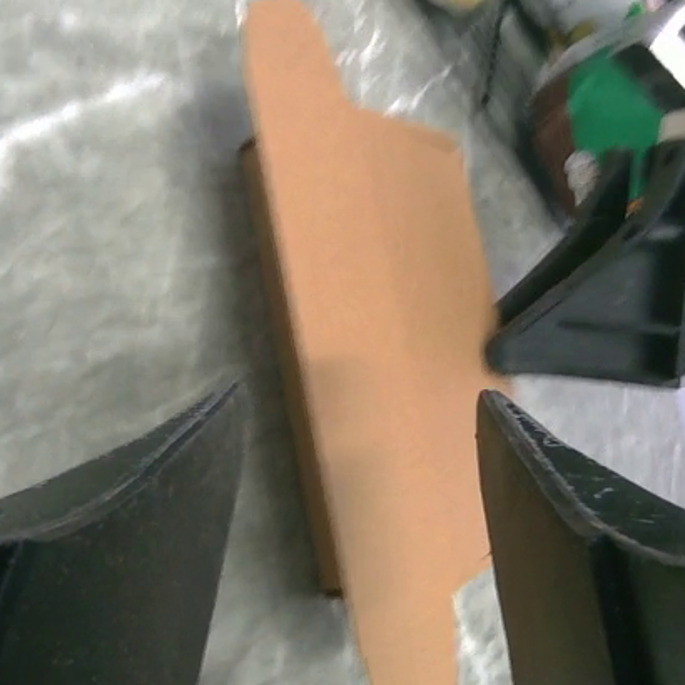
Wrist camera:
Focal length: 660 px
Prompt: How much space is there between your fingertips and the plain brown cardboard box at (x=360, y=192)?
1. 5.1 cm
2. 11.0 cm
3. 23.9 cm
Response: 2

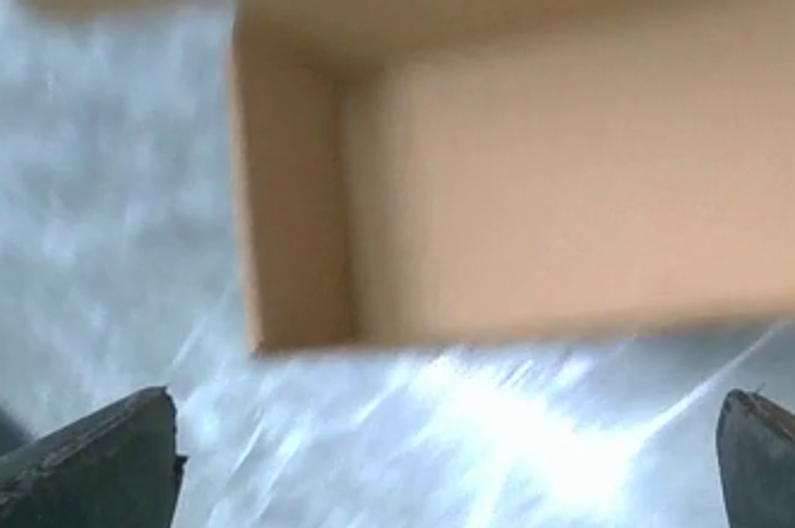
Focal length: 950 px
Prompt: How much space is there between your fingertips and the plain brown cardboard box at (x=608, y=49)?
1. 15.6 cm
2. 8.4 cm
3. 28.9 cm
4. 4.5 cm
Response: 1

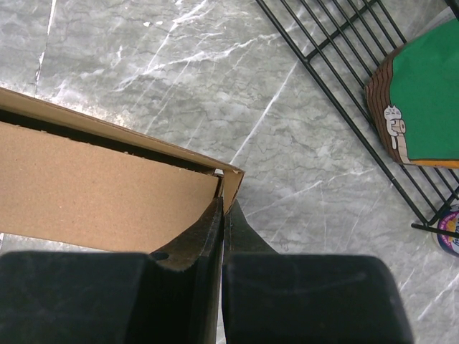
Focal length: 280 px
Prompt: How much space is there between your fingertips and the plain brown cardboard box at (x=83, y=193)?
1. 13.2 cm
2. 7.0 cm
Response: 2

